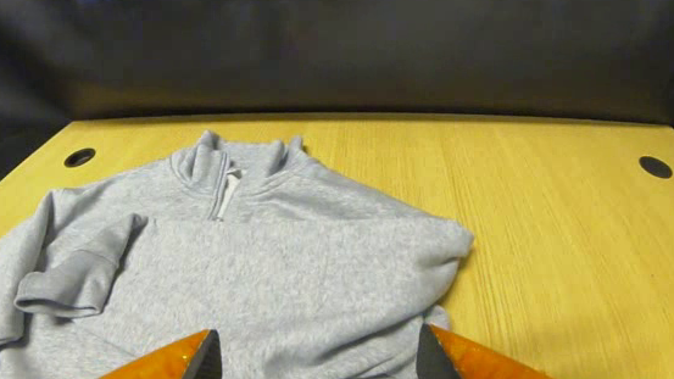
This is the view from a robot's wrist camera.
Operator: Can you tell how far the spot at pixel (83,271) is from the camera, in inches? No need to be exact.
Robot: 12 in.
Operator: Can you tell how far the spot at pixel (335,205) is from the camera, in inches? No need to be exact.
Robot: 15 in.
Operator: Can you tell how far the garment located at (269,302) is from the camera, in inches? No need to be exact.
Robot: 11 in.
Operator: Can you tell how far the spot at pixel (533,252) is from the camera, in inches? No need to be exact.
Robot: 13 in.
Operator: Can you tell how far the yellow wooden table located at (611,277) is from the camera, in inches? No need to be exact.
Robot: 12 in.
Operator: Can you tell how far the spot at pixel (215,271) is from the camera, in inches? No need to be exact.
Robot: 13 in.
